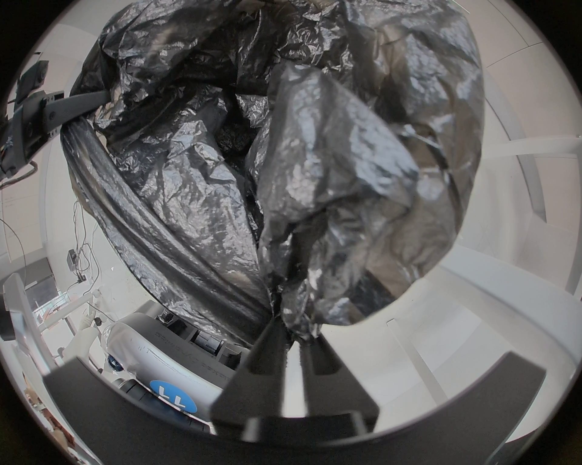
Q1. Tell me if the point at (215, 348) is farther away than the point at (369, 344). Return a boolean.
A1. False

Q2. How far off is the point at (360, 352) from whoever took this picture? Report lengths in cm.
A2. Around 41.0 cm

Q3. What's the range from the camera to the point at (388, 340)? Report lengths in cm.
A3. Around 39.6 cm

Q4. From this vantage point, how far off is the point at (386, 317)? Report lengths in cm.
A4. Around 37.6 cm

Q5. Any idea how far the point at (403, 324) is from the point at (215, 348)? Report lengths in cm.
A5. Around 52.9 cm

